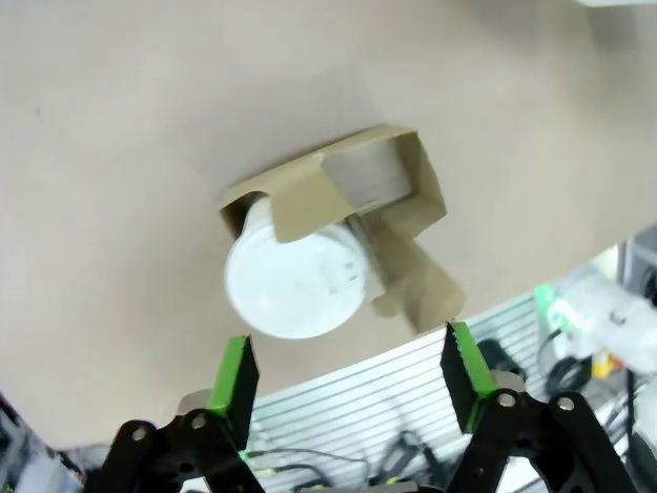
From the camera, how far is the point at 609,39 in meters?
0.38

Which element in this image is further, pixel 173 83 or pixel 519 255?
pixel 519 255

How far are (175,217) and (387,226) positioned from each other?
0.22 meters

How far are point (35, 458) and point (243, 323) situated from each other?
6.746 feet

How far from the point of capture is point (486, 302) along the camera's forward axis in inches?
18.79

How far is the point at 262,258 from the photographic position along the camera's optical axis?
0.734ft

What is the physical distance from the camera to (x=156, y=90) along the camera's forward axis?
33.5 cm

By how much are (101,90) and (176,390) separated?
1.227 feet

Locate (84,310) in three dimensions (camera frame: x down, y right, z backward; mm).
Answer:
(77, -297, -394)

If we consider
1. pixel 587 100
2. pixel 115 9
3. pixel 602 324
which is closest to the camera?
pixel 115 9

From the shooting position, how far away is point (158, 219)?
1.236 ft

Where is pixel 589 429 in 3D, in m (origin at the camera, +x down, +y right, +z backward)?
(0.049, 0.070, -0.076)

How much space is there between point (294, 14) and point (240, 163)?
0.535ft

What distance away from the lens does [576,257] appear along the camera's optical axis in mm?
480

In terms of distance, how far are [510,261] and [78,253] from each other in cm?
53.3

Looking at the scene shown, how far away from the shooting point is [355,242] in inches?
9.29

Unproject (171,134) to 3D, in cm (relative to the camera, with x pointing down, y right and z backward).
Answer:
(-11.4, -15.8, -35.2)

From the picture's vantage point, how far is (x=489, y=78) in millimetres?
377

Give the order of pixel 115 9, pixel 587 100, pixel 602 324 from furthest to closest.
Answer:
pixel 602 324
pixel 587 100
pixel 115 9

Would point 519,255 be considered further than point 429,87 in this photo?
Yes

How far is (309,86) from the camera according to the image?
0.36m

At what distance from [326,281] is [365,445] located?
0.63 metres
